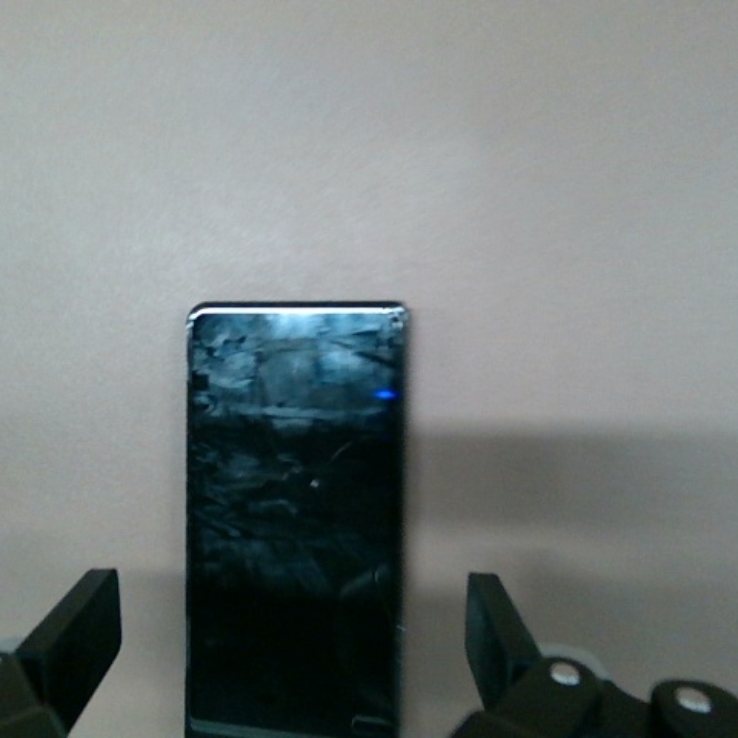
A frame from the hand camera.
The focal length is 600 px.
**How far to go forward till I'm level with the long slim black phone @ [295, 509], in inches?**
1.4

